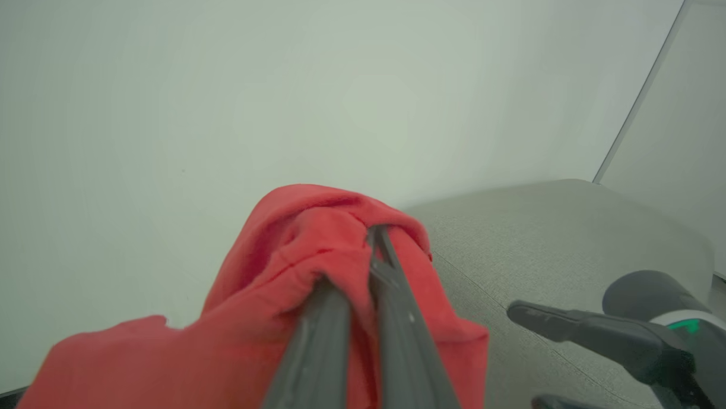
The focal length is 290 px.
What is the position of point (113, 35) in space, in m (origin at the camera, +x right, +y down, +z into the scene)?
(-0.294, -0.200, 0.324)

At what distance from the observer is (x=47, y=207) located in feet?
1.18

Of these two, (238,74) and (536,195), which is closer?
(238,74)

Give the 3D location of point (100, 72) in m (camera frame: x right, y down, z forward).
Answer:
(-0.317, -0.160, 0.333)

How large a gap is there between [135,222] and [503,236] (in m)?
0.66

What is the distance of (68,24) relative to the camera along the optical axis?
29.8 cm

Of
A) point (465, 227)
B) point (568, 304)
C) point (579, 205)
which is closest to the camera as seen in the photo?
point (568, 304)

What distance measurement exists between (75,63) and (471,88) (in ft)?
2.32

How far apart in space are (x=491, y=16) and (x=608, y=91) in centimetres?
80.0

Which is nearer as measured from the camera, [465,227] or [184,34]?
[184,34]

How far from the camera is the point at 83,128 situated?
13.62 inches

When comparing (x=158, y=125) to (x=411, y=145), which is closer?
(x=158, y=125)

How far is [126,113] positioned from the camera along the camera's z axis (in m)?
0.37

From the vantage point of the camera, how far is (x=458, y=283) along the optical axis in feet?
1.65

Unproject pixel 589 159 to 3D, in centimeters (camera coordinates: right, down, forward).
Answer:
(102.9, -20.6, 129.1)

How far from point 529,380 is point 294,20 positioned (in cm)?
62.8

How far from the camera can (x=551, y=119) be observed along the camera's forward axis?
0.95 metres

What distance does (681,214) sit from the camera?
1.05 metres

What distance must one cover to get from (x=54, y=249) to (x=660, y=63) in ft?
6.34

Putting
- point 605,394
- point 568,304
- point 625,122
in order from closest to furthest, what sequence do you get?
point 605,394
point 568,304
point 625,122

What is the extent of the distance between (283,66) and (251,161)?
0.16m

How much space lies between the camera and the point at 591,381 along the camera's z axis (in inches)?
14.15

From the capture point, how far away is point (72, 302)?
42.6cm
